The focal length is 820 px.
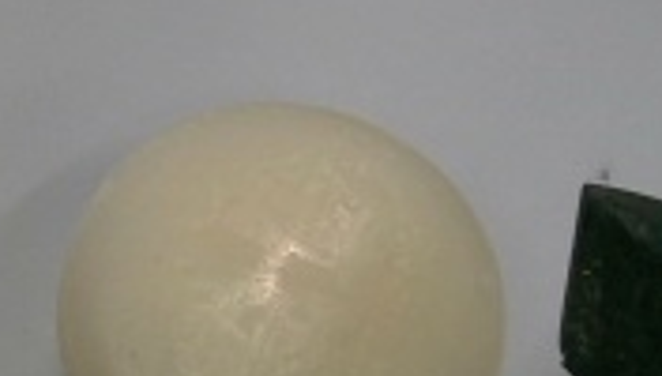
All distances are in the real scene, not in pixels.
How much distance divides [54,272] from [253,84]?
0.192 ft

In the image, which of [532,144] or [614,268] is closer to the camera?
[614,268]

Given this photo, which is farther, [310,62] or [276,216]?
[310,62]

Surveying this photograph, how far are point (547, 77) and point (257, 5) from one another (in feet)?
0.214

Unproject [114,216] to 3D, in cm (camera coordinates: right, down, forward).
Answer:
(-3.2, 0.4, 11.7)

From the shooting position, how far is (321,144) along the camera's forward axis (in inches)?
4.99

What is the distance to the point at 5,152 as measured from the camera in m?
0.155

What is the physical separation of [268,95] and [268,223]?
0.060m

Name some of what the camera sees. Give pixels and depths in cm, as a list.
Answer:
- cream ball [283,325]: 11.2 cm

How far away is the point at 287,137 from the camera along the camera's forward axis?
12.6 cm

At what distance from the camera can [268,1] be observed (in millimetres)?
186

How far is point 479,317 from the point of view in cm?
12.0

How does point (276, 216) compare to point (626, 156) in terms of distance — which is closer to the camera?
point (276, 216)

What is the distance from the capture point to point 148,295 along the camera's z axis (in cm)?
11.1

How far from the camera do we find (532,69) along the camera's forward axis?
18.9cm

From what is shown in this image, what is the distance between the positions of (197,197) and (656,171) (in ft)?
0.347

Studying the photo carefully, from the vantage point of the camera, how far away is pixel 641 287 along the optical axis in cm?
9.1

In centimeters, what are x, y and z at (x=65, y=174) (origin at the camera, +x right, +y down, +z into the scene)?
(-5.2, -0.3, 15.5)
